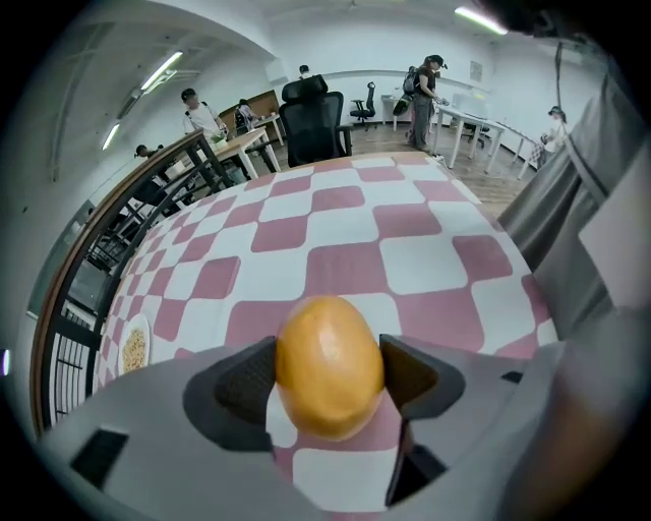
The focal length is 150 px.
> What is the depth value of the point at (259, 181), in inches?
13.3 in
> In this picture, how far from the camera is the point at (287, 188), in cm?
28.6 cm
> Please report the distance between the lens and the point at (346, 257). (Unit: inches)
6.8 in
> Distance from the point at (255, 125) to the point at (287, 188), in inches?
165.9 in
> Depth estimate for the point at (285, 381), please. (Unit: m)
0.068 m
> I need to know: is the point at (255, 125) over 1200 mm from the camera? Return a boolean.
true
